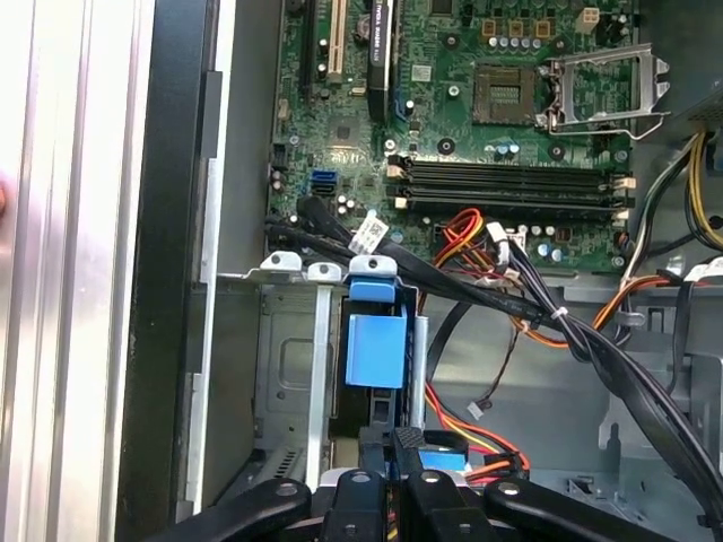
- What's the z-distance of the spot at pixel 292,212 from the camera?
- roughly 31 cm
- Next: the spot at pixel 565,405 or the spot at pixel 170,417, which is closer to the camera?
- the spot at pixel 170,417
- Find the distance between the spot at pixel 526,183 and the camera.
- roughly 30 cm
